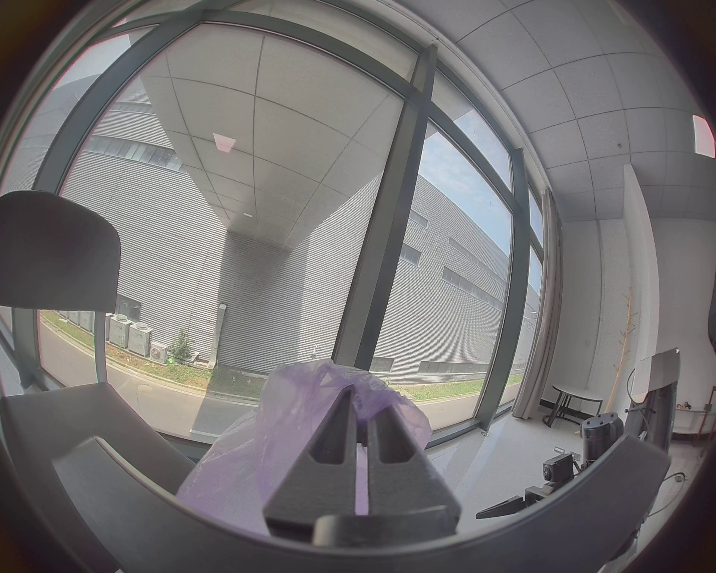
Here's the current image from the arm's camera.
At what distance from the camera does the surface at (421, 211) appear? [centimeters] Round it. It's about 90 cm away.
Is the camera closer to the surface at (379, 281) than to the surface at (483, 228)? Yes.
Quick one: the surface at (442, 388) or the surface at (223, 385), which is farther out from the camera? the surface at (442, 388)
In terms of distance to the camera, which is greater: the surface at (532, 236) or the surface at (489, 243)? Looks like the surface at (532, 236).
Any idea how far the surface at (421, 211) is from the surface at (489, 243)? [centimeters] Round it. Roughly 74 cm.
